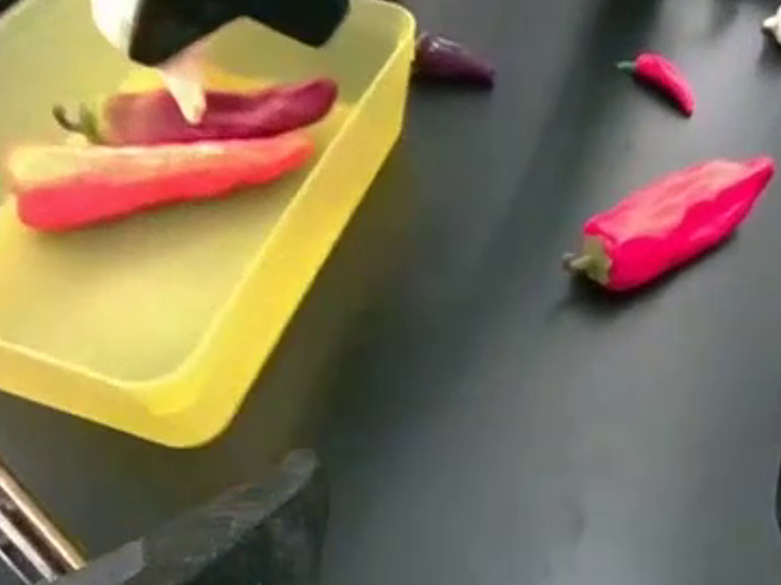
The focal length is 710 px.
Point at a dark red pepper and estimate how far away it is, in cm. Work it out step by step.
Position in the image: (677, 215)
Edge pixels: (653, 184), (692, 256)
Span in the image = √((692 − 653)² + (256 − 184)²) = 82 px
Real span ≈ 4.3 cm
Distance from the camera = focal length × real span ÷ span in the image = 710 × 4.3 ÷ 82 = 37.2 cm
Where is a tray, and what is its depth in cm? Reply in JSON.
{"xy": [113, 321], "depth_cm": 32.8}
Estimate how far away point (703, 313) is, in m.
0.362
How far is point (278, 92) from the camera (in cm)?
37.8
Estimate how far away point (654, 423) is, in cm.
32.4
